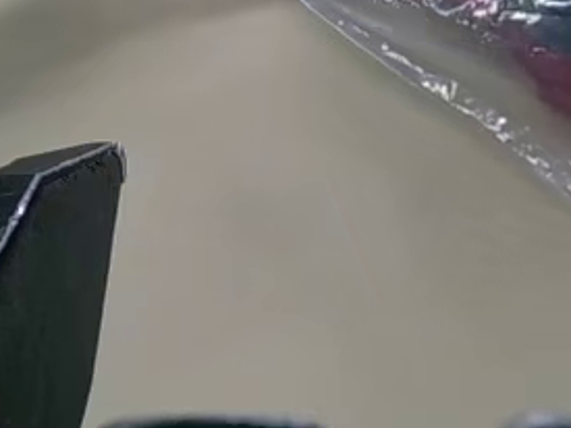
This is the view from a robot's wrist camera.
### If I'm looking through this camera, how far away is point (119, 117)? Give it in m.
0.295 m

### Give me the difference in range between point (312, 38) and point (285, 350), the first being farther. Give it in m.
0.091 m

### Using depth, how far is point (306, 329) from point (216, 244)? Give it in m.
0.042 m

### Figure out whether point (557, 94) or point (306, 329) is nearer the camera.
Point (306, 329)

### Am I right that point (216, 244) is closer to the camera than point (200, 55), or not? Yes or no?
Yes

